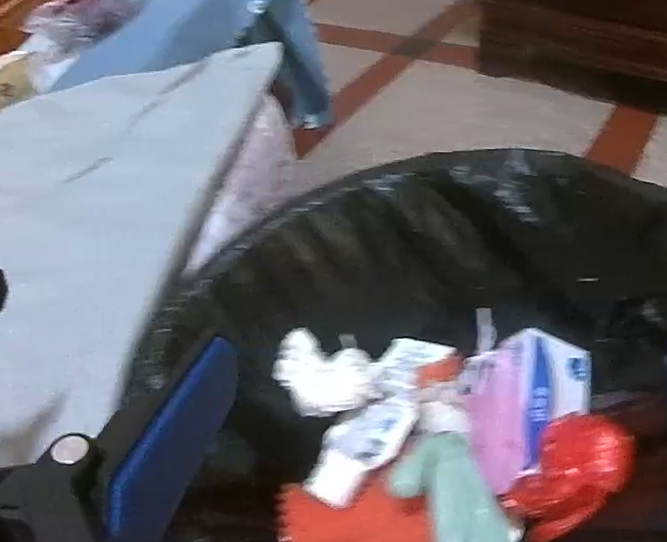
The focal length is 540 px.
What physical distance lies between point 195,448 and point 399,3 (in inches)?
78.10

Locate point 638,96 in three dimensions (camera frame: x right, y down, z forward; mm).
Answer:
(729, -411, 1106)

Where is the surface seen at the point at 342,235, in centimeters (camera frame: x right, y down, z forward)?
(0.6, -2.4, 36.1)

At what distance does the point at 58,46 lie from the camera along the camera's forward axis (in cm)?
85.7

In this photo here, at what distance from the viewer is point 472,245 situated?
1.157ft

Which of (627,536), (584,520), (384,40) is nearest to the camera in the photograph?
(627,536)

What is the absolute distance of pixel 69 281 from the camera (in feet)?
1.363

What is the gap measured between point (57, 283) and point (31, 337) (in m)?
0.055

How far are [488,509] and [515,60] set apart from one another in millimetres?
1286

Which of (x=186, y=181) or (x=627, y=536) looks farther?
(x=186, y=181)

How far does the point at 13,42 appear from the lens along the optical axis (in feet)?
4.378

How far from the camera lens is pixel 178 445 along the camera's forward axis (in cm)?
9.8

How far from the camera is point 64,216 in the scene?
0.488 metres

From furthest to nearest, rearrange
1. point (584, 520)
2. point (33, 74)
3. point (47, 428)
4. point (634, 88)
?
point (634, 88) > point (33, 74) > point (47, 428) > point (584, 520)

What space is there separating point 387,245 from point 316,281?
0.054 metres

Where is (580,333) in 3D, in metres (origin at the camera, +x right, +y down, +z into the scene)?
(0.158, 0.045, 0.326)

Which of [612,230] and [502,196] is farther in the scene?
[502,196]

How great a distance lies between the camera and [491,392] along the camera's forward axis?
0.308 m

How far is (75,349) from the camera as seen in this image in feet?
1.169

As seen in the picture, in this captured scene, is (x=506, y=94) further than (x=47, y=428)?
Yes

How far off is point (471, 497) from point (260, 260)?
7.60 inches

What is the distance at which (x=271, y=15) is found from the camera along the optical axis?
1.082 meters

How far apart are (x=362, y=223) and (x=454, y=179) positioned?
0.067 m
